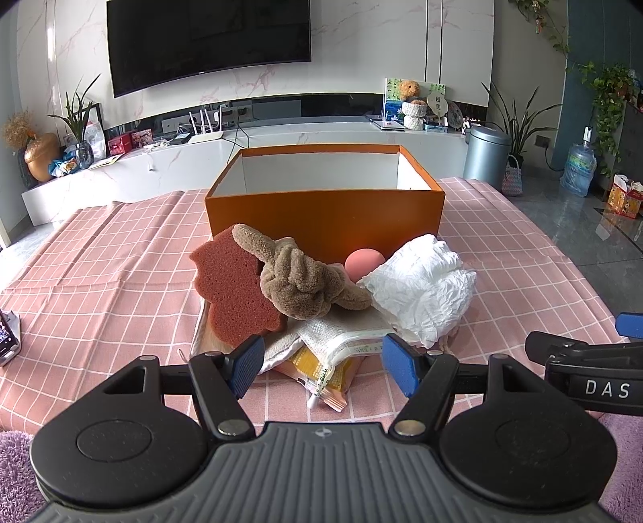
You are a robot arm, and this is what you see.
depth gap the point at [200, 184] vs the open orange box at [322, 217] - 122.8 cm
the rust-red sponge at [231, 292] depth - 27.9 cm
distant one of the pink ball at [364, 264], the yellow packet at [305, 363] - the pink ball
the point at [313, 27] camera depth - 128.6 cm
